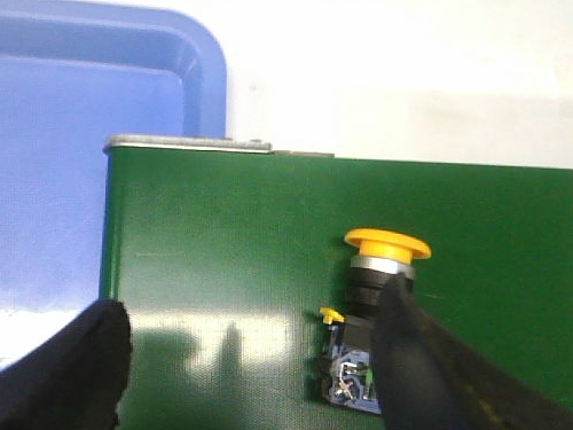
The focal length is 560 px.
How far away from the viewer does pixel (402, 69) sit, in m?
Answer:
Approx. 0.377 m.
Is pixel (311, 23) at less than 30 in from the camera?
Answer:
Yep.
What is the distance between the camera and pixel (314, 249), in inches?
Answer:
Approx. 10.7 in.
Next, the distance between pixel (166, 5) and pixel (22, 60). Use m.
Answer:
Approx. 0.094 m.
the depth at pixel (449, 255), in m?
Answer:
Approx. 0.284 m.
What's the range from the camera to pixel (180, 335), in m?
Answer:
Approx. 0.250 m.
